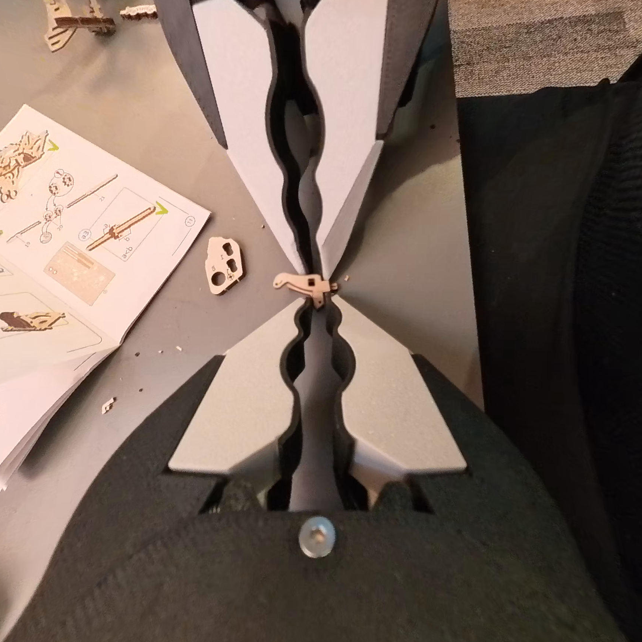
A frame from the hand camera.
In this photo, of the spot at pixel column 394, row 153 and the spot at pixel column 441, row 343, the more distant one is the spot at pixel column 394, row 153.
The segment joining the spot at pixel column 394, row 153 and the spot at pixel column 441, row 343 has a length of 10.7 centimetres.
Of the spot at pixel column 631, row 523 and the spot at pixel column 31, row 553, the shallower in depth is the spot at pixel column 631, row 523.
The spot at pixel column 56, row 529 appears at a camera distance of 14.5 centimetres.
Along the camera's viewing axis, the spot at pixel column 199, row 295 is 16.3 centimetres out.
From the lens, the spot at pixel column 219, row 101 is about 11.2 centimetres away.
